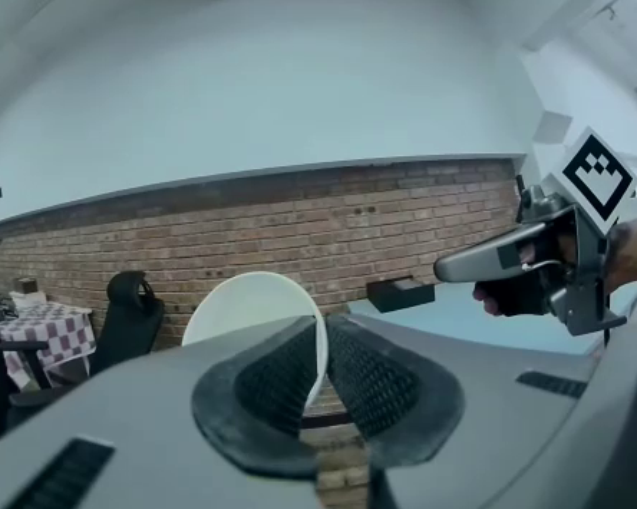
Along the camera's viewing axis, the spot at (157, 40) is 0.746 m out.
The spot at (125, 191) has a depth from the camera of 0.879 m.
Seen from the camera, the spot at (502, 339) lies at a depth of 0.533 m.
